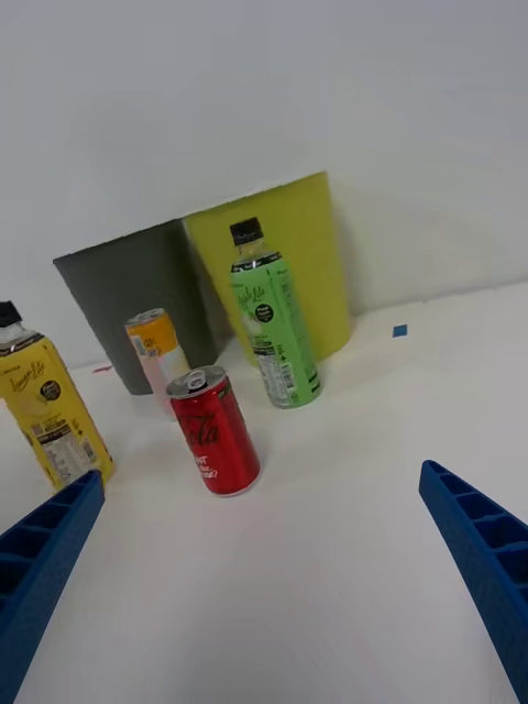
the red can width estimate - 5.0 centimetres.
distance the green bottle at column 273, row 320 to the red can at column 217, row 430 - 14.5 centimetres.
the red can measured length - 11.3 centimetres.
